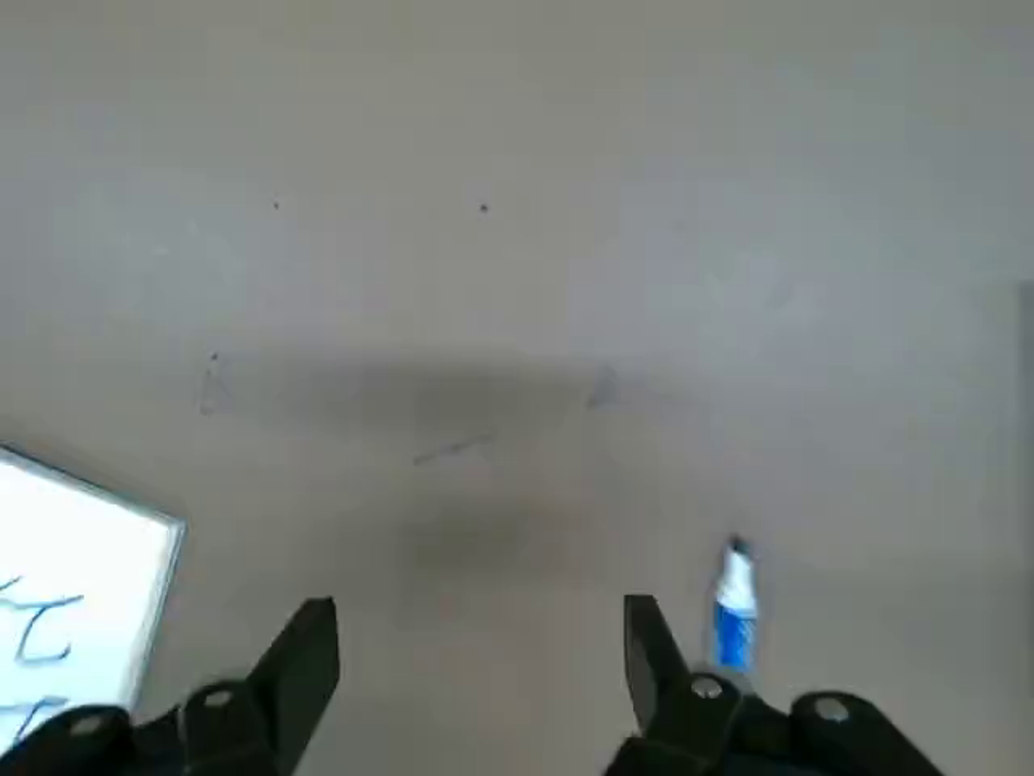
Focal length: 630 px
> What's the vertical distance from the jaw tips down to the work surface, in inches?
I'd estimate 5.9 inches.
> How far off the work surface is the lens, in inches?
The camera is at 11.7 inches.
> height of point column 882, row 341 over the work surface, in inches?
Its height is 0.0 inches.
